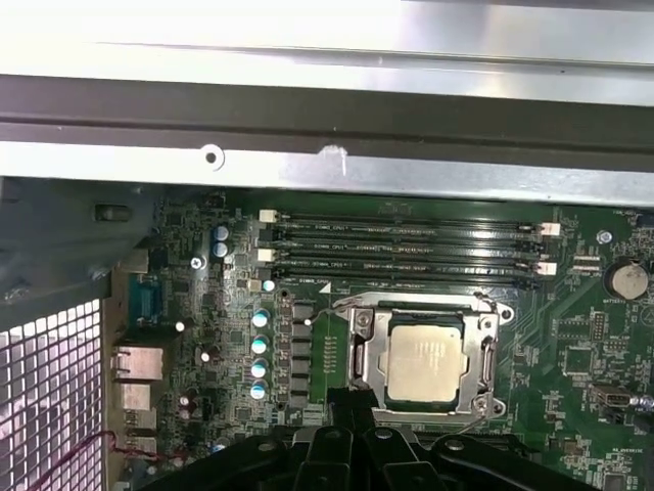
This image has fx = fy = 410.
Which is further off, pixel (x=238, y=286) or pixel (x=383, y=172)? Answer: Pixel (x=238, y=286).
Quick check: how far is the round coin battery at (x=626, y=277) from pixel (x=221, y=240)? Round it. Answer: 23 cm.
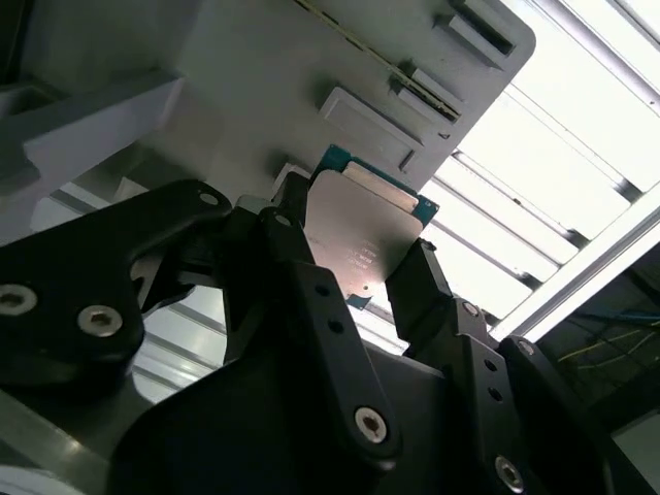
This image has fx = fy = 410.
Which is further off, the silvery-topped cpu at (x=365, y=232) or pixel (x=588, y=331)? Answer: Pixel (x=588, y=331).
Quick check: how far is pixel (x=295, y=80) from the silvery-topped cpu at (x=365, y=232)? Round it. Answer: 11 cm.
